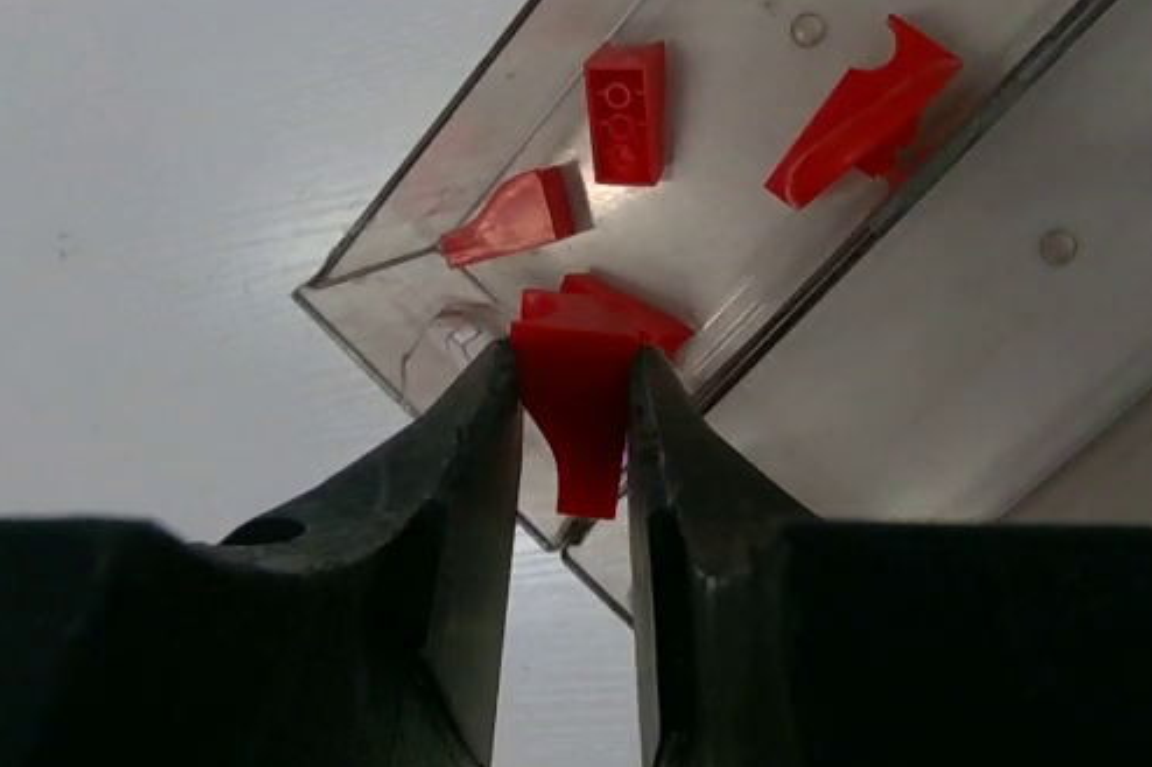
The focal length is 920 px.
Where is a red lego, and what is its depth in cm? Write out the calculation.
Location: (584, 371)
Edges: (555, 470), (584, 297)
Apparent size = √((584 − 555)² + (470 − 297)²) = 175 px
True size ≈ 2.9 cm
Depth = focal length × true size ÷ apparent size = 920 × 2.9 ÷ 175 = 15.2 cm
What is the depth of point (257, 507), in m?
0.286
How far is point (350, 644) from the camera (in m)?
0.062
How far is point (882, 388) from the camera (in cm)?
23.0
